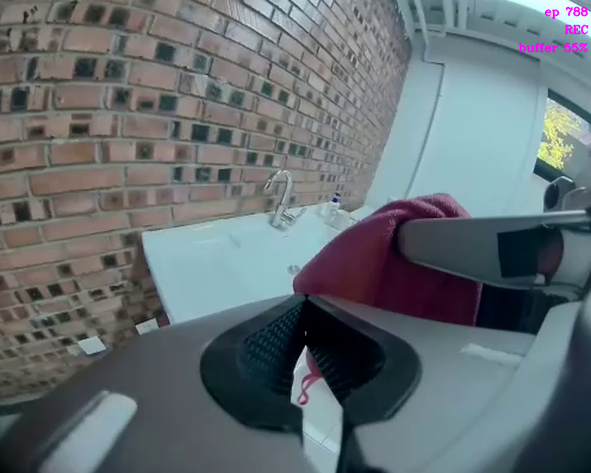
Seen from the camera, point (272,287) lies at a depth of 546 millimeters.
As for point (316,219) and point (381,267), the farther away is point (316,219).
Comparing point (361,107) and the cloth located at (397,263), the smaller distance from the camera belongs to the cloth located at (397,263).
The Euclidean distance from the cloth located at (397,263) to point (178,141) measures 523 millimeters.
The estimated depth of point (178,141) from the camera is 375 millimeters.
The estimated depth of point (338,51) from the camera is 532 millimeters.
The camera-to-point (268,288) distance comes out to 536 millimeters.
